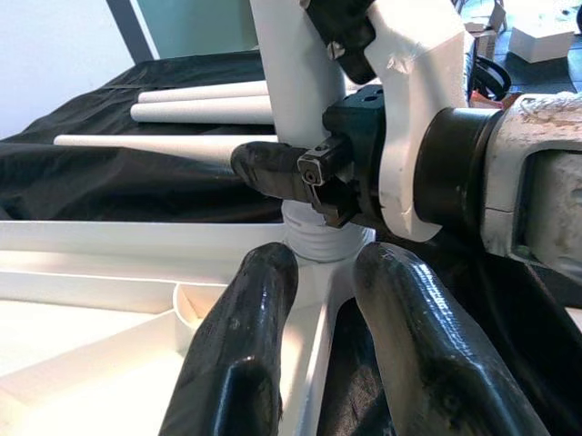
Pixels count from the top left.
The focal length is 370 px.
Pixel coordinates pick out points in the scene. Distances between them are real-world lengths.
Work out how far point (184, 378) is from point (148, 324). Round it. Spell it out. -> Sixteen centimetres.
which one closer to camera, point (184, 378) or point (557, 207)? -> Point (184, 378).
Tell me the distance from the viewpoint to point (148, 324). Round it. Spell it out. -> Twenty centimetres.
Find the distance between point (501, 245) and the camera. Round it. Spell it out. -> Thirteen centimetres.
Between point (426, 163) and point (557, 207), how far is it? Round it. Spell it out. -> Four centimetres.
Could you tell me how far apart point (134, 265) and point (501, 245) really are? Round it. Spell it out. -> Twenty-four centimetres.
